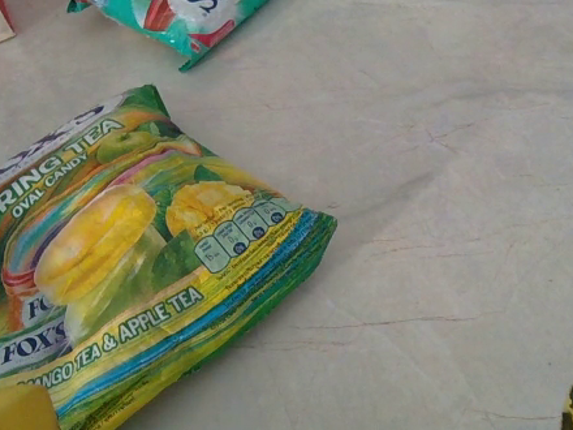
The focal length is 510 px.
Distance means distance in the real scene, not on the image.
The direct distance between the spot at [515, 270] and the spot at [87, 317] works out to 15 cm.
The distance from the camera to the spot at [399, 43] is 29 cm.
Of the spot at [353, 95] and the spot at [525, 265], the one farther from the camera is the spot at [353, 95].
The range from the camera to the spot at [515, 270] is 18 cm.
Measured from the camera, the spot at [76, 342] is 17 cm away.
